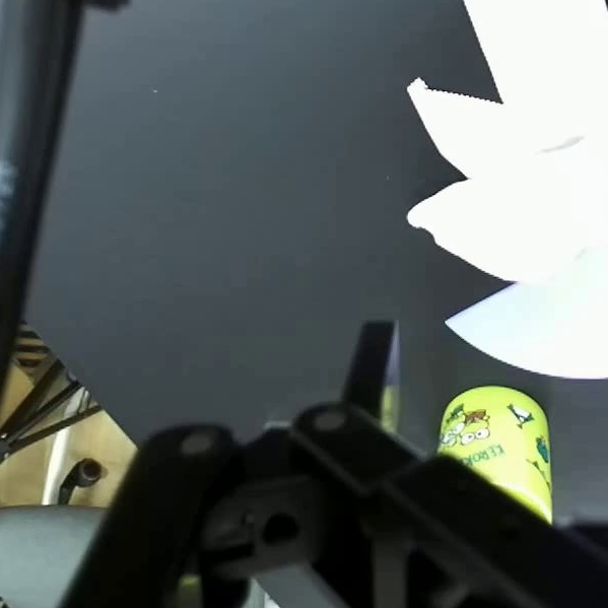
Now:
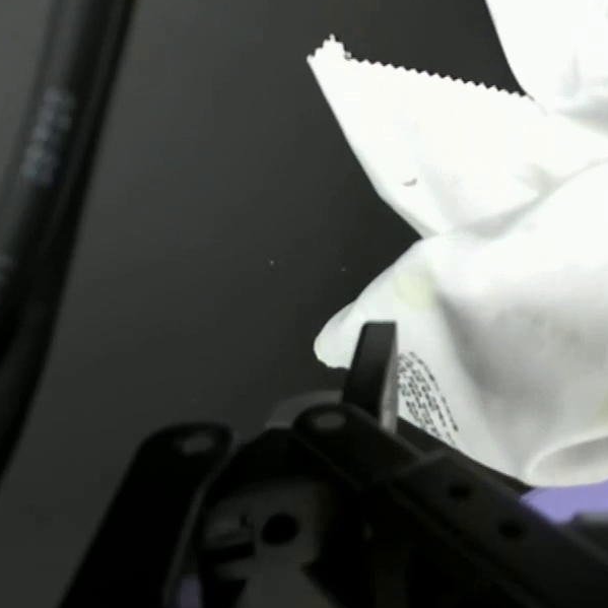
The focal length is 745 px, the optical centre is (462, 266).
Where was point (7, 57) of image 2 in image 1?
[268, 84]
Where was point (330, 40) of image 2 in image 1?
[418, 79]
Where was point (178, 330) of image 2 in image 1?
[342, 208]
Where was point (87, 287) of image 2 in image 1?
[300, 188]
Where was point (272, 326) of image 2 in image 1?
[387, 207]
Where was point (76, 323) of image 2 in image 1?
[293, 204]
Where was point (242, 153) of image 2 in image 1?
[375, 128]
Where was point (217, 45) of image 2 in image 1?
[366, 81]
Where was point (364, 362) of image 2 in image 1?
on the gripper
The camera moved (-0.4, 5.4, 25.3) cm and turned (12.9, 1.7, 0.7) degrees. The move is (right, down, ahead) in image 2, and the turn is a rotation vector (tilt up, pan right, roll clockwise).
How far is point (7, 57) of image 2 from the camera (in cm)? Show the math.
In image 1: (268, 84)
Lens distortion: small
Without the rotation = (268, 84) rotated by (-12.9, -1.7, -0.7) degrees = (249, 257)
Disparity in x = 249 − 7 = 242 px
Pixels from centre = 249 − 462 = -213 px
Depth = (focal length × move right − pixels from centre × move ahead) / disparity = (745 × (-0.4) − (-213) × 25.3) / 242 = (-298 − (-5388.9)) / 242 = 5090.9 / 242 = 21.0 cm
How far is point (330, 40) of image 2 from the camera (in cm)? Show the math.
In image 1: (418, 79)
Lens distortion: small
Without the rotation = (418, 79) rotated by (-12.9, -1.7, -0.7) degrees = (396, 251)
Disparity in y = 251 − 40 = 211 px
Pixels from centre = 251 − 266 = -15 px
Depth = (focal length × move down − pixels from centre × move ahead) / disparity = (745 × 5.4 − (-15) × 25.3) / 211 = (4023 − (-379.5)) / 211 = 4402.5 / 211 = 20.9 cm
